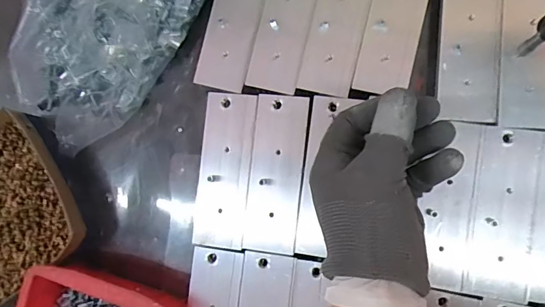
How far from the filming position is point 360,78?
0.335m

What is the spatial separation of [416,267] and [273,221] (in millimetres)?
126

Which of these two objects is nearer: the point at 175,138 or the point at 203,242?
the point at 203,242

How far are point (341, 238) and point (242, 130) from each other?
0.136m

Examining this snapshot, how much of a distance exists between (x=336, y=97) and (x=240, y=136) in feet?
0.268

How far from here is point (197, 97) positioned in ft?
1.260

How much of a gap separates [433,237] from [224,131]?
0.591ft

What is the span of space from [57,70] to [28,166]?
93mm

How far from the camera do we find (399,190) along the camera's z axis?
9.56 inches

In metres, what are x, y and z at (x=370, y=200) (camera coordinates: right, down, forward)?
(0.055, 0.026, 0.240)

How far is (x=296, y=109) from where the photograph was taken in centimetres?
34.1

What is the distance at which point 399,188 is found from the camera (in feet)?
0.796

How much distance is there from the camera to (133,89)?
1.252 feet

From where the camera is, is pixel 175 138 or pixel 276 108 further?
pixel 175 138

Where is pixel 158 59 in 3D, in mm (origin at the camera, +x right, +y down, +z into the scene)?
(-100, -82, 376)

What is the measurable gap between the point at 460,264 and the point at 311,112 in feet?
0.521

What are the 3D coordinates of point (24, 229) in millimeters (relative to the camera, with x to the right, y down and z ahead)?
(-212, 65, 367)

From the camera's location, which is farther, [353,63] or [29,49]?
[29,49]

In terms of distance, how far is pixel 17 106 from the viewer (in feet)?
1.302

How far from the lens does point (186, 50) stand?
15.63 inches

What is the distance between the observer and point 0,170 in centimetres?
36.7
